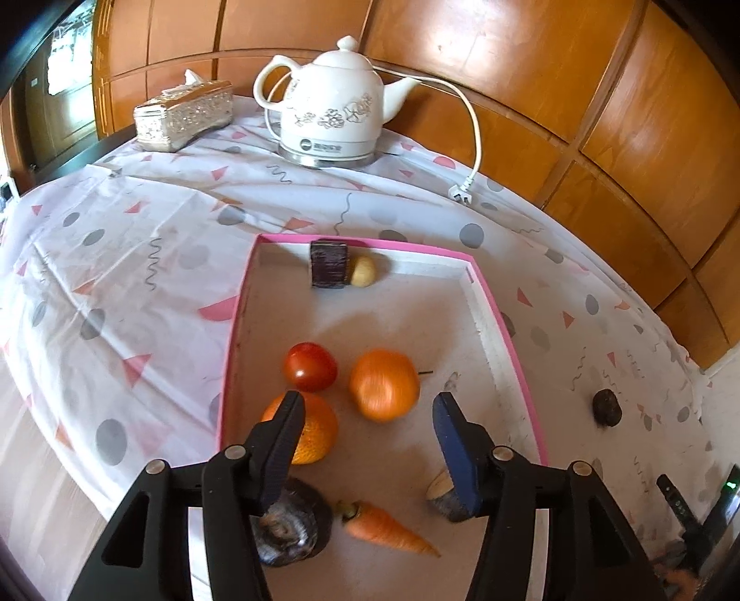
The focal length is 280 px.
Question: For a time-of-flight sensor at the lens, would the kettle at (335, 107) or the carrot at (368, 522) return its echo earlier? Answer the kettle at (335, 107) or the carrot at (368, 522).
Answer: The carrot.

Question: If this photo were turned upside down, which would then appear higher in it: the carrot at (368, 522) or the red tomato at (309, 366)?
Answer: The carrot.

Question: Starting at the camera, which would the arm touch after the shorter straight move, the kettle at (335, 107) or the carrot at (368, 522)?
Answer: The carrot.

